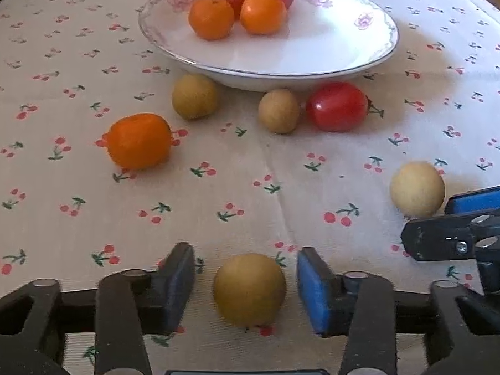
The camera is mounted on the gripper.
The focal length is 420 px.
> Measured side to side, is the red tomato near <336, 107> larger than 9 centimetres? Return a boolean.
False
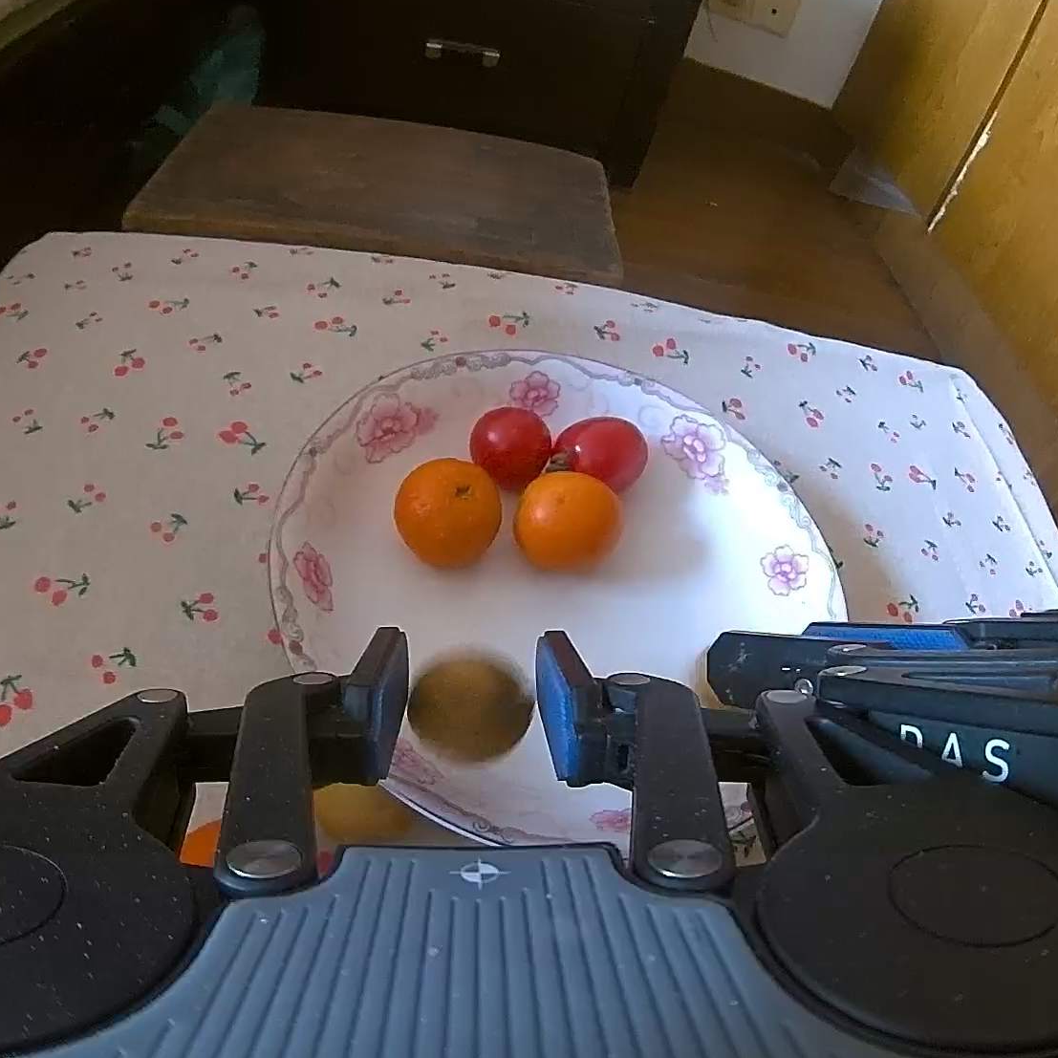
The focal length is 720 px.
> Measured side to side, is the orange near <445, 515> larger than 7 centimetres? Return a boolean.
False
